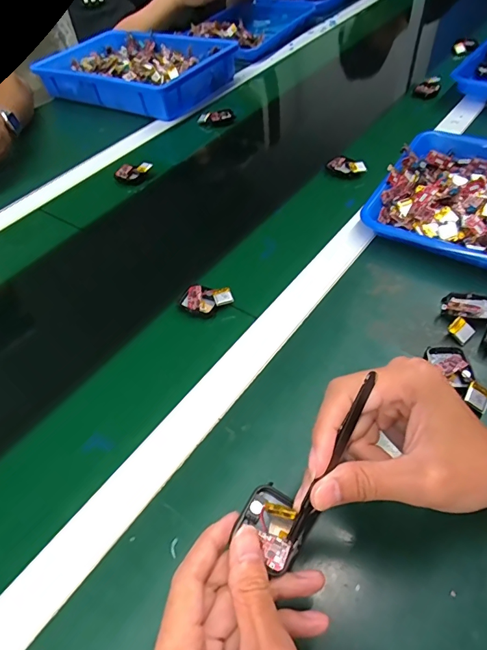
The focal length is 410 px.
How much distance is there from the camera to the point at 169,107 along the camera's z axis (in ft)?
2.41

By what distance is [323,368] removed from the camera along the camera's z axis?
39.4 centimetres

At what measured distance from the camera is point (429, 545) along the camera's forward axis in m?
0.29

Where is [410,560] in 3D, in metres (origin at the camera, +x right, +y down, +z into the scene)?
(0.116, 0.164, 0.288)

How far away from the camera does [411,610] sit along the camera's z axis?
273 millimetres

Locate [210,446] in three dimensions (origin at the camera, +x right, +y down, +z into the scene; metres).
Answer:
(-0.028, 0.103, 0.350)

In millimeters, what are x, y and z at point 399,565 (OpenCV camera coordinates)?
(108, 167, 287)

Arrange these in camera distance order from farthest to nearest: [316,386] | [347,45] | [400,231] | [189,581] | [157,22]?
[347,45], [157,22], [400,231], [316,386], [189,581]

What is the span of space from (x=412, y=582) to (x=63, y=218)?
59.9cm

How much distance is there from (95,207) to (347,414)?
53.3 cm

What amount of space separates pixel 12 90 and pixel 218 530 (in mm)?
852

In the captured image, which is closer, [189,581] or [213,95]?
[189,581]

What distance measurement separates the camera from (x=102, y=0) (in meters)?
1.00

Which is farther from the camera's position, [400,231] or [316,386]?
[400,231]

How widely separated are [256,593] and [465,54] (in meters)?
1.03

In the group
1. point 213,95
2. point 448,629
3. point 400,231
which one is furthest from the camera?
point 213,95

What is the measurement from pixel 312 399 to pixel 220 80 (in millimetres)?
720

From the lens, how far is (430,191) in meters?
0.48

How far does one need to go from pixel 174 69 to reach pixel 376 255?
594mm

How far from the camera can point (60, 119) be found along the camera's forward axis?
81.5 cm

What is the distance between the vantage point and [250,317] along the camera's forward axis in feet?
1.49

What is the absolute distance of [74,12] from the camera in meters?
1.02

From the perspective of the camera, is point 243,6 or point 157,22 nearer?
point 157,22
